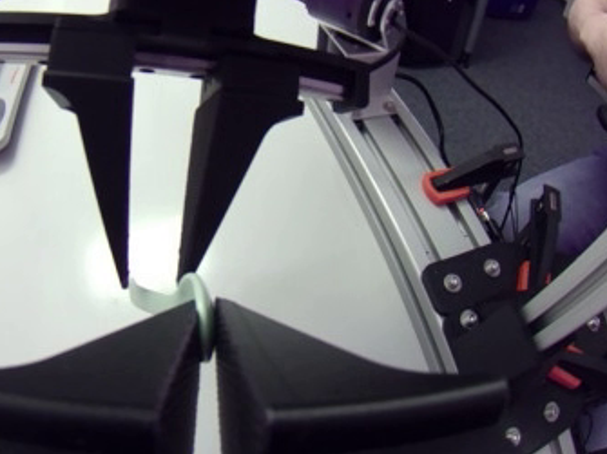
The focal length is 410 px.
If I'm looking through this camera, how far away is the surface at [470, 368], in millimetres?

Approximately 240 mm.

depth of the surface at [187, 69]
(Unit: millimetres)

Approximately 139 mm.

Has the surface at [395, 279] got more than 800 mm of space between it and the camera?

Nope.

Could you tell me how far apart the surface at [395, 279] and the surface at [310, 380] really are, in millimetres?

Approximately 283 mm.

